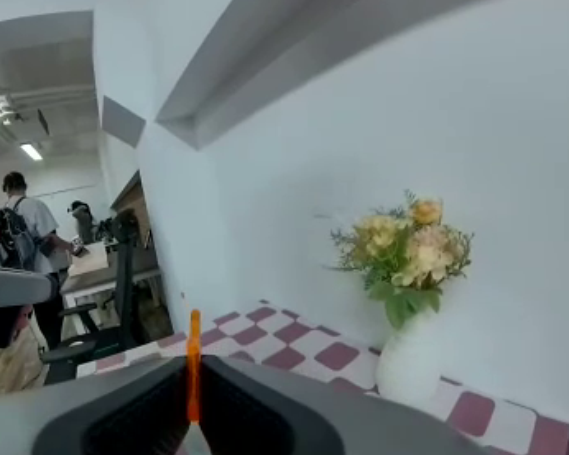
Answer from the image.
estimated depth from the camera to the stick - 9.9 centimeters
